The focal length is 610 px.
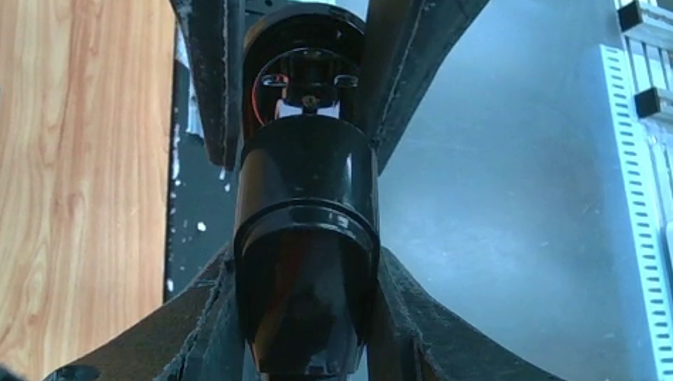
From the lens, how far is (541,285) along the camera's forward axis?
546mm

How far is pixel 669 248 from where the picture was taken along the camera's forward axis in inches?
25.19

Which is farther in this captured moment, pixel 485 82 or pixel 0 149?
pixel 485 82

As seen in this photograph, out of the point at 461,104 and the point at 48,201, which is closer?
the point at 48,201

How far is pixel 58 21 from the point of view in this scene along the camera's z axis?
0.394 metres

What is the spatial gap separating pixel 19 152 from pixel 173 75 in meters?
0.115

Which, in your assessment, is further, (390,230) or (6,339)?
(390,230)

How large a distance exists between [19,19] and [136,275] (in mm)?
181

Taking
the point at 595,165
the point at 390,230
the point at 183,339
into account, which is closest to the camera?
the point at 183,339

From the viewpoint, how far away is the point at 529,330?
0.525 metres

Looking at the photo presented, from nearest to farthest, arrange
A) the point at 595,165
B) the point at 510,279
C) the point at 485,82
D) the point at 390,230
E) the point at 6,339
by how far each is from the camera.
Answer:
the point at 6,339 → the point at 390,230 → the point at 510,279 → the point at 485,82 → the point at 595,165

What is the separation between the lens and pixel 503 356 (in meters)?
0.086

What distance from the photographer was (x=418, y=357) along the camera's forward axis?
86mm

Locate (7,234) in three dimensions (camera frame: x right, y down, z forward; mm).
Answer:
(-191, 25, 347)

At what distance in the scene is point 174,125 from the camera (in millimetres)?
415

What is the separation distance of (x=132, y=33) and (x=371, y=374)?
353mm

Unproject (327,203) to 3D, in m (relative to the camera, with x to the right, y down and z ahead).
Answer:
(-0.002, 0.002, 0.111)

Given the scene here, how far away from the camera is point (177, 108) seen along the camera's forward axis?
1.374 ft

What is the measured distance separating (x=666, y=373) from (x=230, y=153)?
609 mm

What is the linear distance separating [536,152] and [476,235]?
12.2 cm

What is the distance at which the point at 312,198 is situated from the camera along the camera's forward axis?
0.361 feet

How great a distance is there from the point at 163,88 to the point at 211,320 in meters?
0.349

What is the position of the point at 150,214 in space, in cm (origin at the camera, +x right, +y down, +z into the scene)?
(-12.0, 1.5, 39.1)
